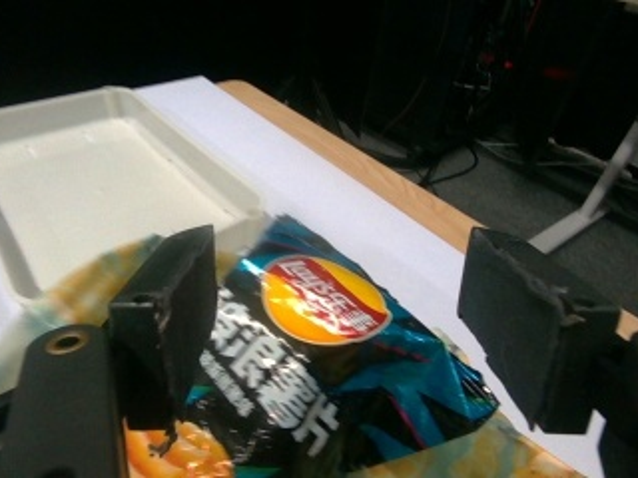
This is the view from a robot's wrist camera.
In this photo, of the spot at x=425, y=277 and the spot at x=637, y=307, the one closer to the camera is the spot at x=425, y=277.
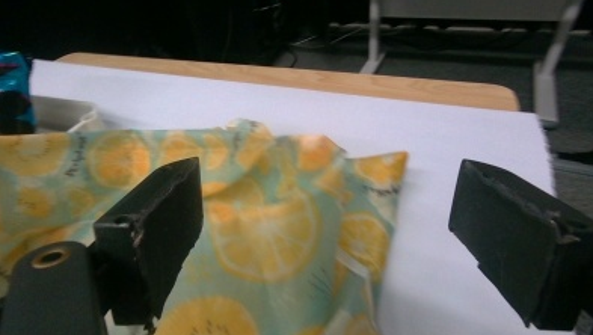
In this photo, of the spot at x=159, y=193 and the spot at x=352, y=221, the one closer to the camera is the spot at x=159, y=193.
